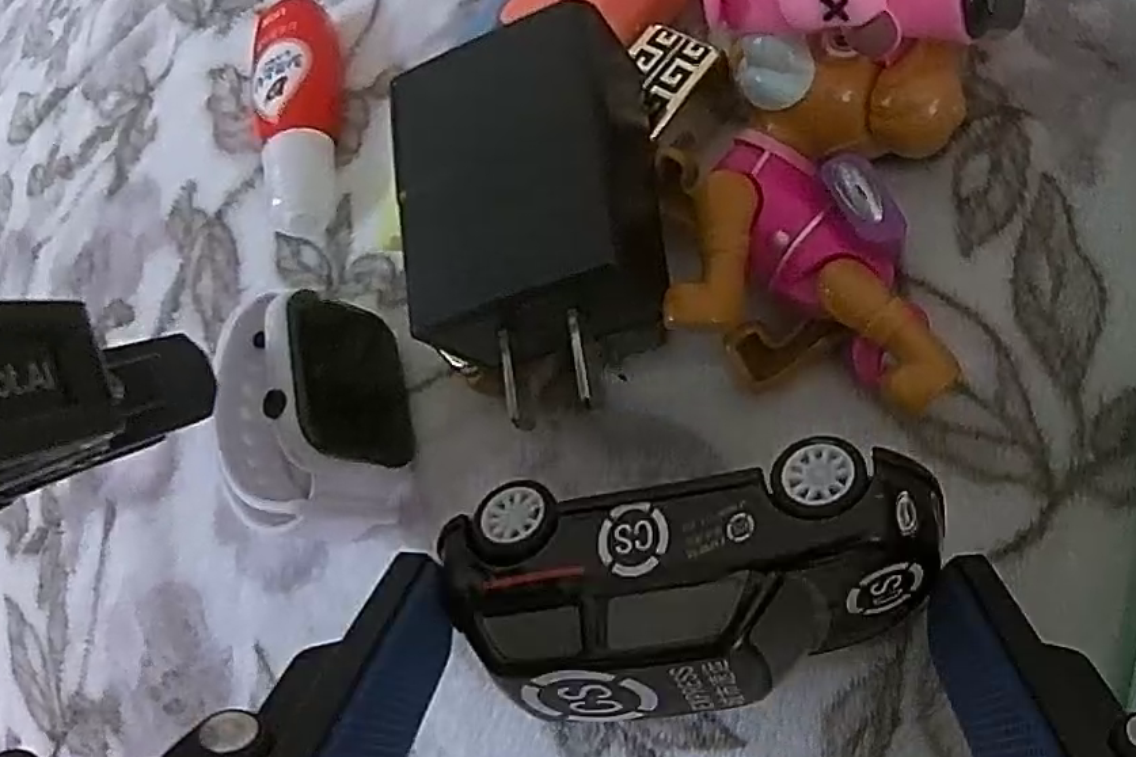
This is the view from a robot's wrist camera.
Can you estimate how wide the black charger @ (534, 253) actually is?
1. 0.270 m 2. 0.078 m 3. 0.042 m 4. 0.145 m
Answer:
3.
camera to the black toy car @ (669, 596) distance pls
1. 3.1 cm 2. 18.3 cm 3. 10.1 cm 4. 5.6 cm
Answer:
3.
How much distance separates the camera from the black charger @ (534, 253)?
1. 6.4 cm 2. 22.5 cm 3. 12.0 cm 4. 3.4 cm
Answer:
3.
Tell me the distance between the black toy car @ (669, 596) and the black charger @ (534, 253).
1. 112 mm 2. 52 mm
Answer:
2.
